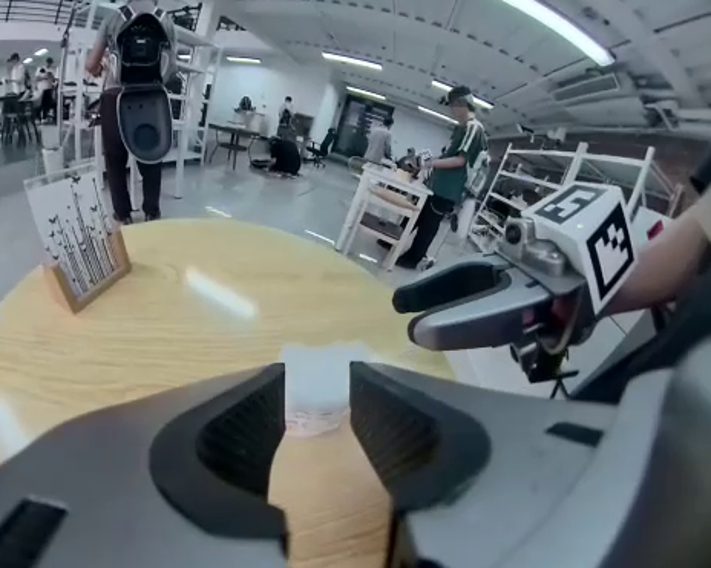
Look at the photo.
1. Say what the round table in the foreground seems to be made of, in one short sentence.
The round table seems to be made of light wood or a wood-look laminate.
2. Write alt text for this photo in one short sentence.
Two grippers reach over a round table in a busy indoor workspace, with people and white shelves in the background.
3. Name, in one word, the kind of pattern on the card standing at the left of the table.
Botanical
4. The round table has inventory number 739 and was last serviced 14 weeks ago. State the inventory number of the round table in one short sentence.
The round table's inventory number is 739.
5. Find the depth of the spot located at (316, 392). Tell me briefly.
Somewhere near 0.15 metres.
